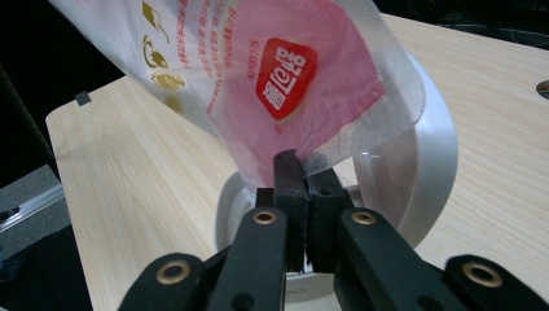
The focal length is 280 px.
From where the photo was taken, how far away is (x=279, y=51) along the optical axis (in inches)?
3.62

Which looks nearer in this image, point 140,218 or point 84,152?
point 140,218

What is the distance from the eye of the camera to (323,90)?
0.279ft

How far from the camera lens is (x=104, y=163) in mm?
368

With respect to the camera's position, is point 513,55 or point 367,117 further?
point 513,55

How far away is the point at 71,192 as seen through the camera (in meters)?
0.343

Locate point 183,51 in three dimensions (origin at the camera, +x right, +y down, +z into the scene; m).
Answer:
(-0.046, -0.053, 0.142)

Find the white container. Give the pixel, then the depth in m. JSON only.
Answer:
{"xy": [427, 161], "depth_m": 0.081}

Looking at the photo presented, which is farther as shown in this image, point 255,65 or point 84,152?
point 84,152

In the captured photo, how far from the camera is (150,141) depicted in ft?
1.258

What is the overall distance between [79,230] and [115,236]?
0.050 m

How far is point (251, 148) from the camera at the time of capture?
5.85 inches

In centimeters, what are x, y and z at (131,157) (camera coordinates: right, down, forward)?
(-18.7, 0.3, 36.8)

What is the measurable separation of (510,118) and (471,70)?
0.324 feet

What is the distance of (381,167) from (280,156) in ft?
0.195

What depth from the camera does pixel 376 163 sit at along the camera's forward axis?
0.487 feet

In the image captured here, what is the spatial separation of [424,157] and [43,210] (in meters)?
1.483

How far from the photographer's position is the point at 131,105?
0.457 metres
